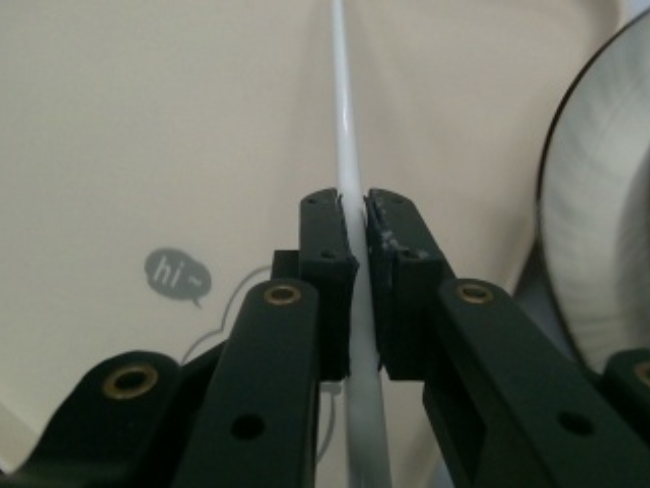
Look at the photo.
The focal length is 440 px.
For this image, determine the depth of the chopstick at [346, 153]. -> 14.4 cm.
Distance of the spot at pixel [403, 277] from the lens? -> 8.2 cm.
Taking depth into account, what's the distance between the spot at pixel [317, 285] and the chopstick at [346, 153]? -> 7.2 cm.
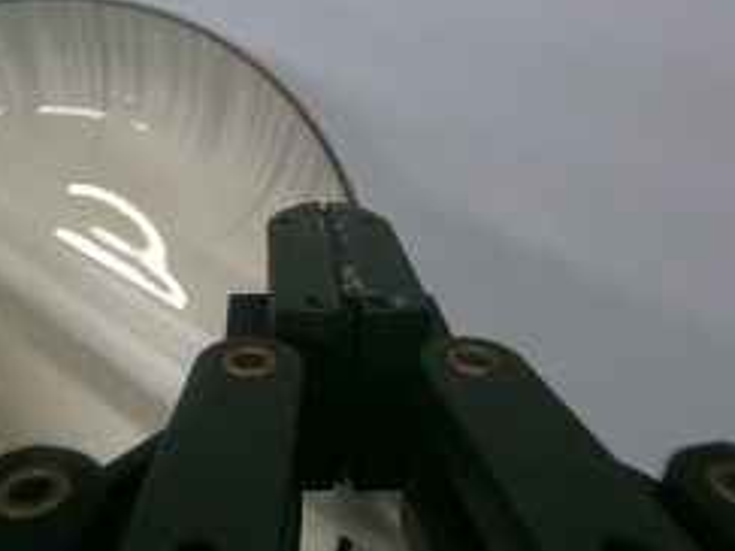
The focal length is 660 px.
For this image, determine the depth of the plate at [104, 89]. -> 15.4 cm.
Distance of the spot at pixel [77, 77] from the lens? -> 15.4 cm.
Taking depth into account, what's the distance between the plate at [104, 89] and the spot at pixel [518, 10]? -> 10.5 cm.
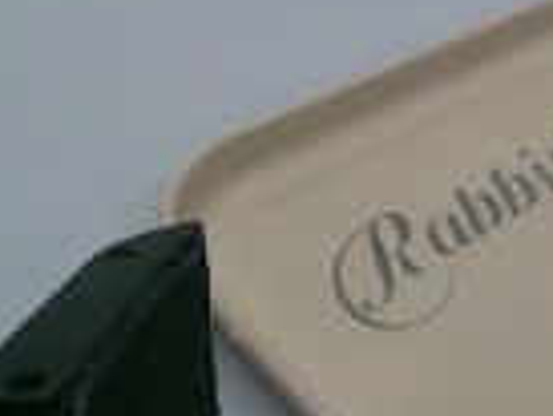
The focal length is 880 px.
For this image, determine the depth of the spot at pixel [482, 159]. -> 24.4 cm.
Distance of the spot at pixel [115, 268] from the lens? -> 9.2 cm.
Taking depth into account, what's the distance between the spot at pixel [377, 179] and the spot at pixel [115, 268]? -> 15.2 cm.
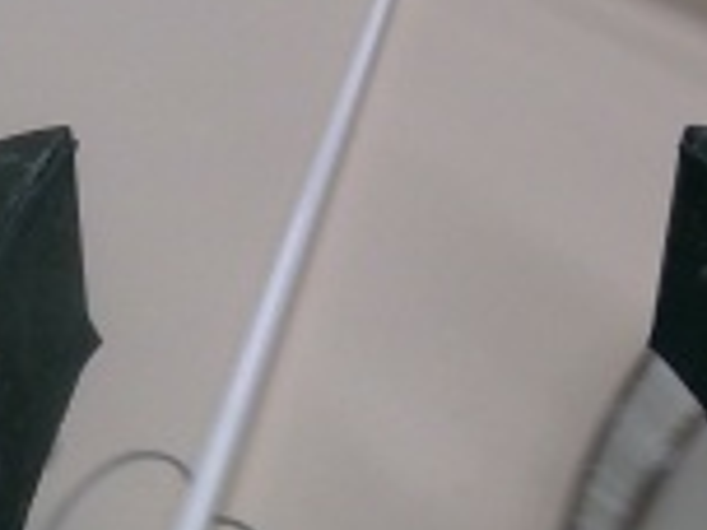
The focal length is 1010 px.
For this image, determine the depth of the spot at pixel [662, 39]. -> 23.2 cm.
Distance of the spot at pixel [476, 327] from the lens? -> 20.6 cm.
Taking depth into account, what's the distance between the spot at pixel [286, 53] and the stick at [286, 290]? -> 7.1 cm.
